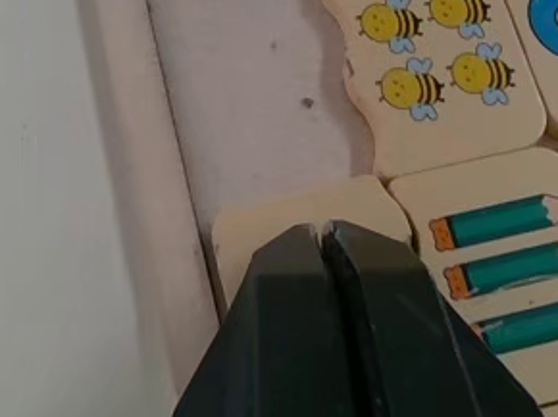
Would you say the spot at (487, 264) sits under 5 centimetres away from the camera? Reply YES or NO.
NO

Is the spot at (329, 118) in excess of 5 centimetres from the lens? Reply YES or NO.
YES

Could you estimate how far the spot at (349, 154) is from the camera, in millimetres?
Roughly 116 millimetres

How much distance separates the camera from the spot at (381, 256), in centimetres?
Roughly 9.1 centimetres

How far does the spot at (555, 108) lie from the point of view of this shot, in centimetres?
Roughly 11.8 centimetres

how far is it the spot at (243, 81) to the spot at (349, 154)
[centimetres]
Roughly 2.0 centimetres

